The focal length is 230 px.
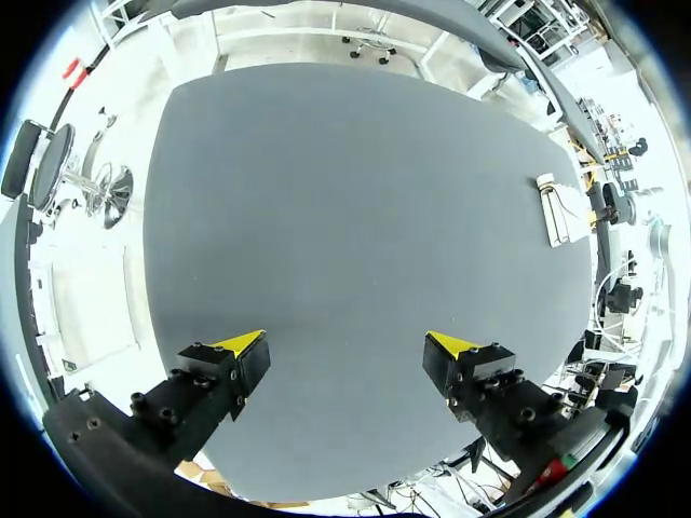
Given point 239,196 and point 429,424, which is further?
point 429,424

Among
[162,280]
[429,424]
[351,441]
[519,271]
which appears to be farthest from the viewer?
[519,271]

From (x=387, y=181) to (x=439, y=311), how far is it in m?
0.179

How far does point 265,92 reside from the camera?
242 millimetres

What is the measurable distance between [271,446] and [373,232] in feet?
1.013

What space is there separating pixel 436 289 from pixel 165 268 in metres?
0.332

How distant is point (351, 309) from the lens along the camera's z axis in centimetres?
24.9

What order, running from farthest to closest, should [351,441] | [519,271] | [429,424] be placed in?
[519,271], [429,424], [351,441]

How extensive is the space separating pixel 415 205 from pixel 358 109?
0.156 metres

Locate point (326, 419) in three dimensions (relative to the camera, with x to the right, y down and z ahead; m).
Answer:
(-0.023, 0.202, 0.231)

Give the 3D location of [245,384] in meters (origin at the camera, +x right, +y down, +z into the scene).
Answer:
(-0.042, 0.054, 0.079)

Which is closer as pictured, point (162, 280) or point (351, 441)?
point (162, 280)

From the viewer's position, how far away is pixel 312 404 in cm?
23.0

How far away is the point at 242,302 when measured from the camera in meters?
0.222

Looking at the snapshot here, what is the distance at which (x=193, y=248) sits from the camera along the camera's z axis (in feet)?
0.696

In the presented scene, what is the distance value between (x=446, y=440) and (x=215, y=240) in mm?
466

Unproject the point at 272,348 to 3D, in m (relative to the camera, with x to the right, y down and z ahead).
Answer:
(-0.079, 0.099, 0.225)

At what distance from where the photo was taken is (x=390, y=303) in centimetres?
26.0

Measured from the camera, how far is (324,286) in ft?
0.799

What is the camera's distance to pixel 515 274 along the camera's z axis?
1.047ft

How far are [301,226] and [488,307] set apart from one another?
0.296 meters

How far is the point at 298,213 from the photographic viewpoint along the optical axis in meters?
0.243

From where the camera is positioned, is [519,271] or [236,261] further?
[519,271]
